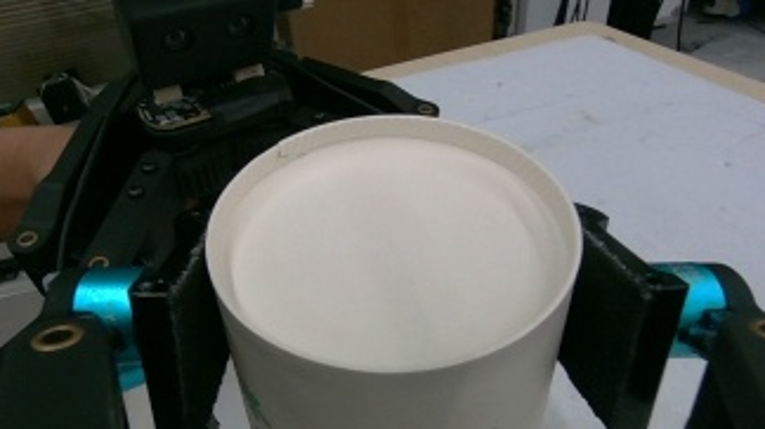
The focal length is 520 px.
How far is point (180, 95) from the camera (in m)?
0.159
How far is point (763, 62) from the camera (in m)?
1.905
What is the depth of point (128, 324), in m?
0.076
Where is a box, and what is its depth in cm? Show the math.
Pixel: (376, 22)
Edge pixels: (291, 25), (492, 25)
Size in pixels = 492 - 291 = 201 px
Physical size ≈ 72.0 cm
Depth = focal length · physical size / size in pixels = 520 · 72.0 / 201 = 186.3 cm
